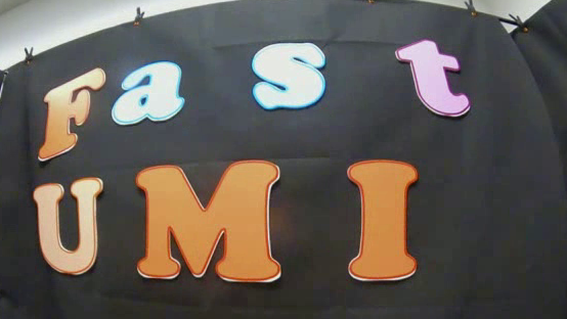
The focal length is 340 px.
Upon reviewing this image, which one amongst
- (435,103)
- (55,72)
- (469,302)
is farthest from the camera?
(55,72)

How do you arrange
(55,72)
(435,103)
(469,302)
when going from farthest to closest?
(55,72) > (435,103) > (469,302)

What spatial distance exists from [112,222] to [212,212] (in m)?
0.28

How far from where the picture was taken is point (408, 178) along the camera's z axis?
0.73 meters

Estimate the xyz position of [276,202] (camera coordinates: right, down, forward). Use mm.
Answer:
(-15, 111, 735)

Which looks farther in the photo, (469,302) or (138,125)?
(138,125)

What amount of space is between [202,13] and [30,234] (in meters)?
0.94

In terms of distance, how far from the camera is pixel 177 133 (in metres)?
0.81

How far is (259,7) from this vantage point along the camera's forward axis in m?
0.93

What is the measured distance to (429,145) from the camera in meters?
0.76

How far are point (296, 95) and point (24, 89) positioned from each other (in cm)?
95.1

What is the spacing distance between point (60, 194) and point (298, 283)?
2.299ft

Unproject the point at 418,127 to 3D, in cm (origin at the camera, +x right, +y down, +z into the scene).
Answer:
(33.4, -10.7, 77.6)

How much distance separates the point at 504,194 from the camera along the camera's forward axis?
700 mm

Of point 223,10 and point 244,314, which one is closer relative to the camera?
point 244,314

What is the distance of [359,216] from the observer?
0.71 metres

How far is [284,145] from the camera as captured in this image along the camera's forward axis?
779 mm

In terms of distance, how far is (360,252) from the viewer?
687 mm

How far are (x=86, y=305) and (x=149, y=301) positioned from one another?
20.8 centimetres

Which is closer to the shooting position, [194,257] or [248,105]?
[194,257]

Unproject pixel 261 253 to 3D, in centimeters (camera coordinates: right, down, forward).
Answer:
(-4.8, 23.6, 70.3)

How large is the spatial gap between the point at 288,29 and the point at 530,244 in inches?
36.22

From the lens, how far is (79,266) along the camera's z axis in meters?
0.70
